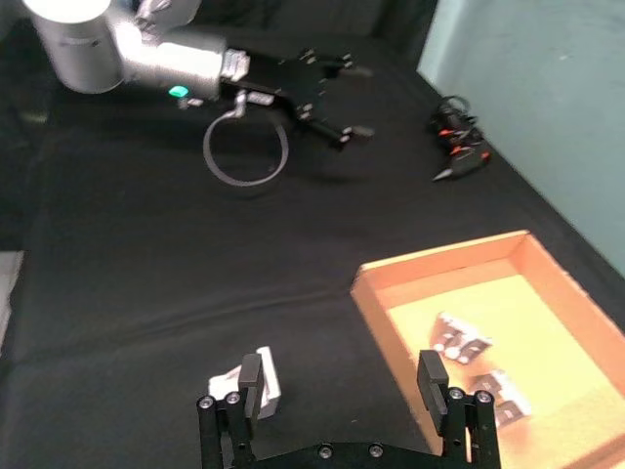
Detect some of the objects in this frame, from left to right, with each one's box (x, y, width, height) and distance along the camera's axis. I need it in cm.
white plastic part: [208, 347, 73, 72], 27.1 cm
orange cardboard box: [352, 232, 273, 237], 35.5 cm
white plastic part: [444, 320, 35, 41], 30.5 cm
white plastic part: [490, 369, 42, 47], 27.0 cm

